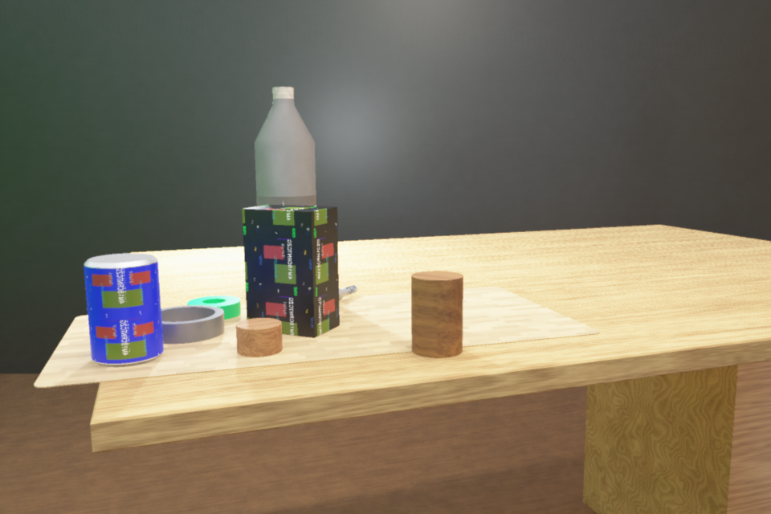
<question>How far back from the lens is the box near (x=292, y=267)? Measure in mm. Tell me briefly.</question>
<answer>It's roughly 812 millimeters from the lens.</answer>
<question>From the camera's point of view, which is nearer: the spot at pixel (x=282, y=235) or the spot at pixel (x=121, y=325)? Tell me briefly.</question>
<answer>The spot at pixel (x=121, y=325) is closest.</answer>
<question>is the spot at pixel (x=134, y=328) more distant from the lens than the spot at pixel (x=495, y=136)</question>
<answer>no</answer>
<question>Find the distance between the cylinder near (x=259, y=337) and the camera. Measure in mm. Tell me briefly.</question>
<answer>About 739 millimeters.</answer>
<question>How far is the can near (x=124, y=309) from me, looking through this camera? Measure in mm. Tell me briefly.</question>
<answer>Maybe 701 millimeters.</answer>
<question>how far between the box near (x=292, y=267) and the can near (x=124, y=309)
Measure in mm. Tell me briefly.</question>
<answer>Somewhere around 198 millimeters.</answer>
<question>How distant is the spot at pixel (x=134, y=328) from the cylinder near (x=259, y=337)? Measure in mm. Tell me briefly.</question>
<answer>It comes to 128 millimeters.</answer>
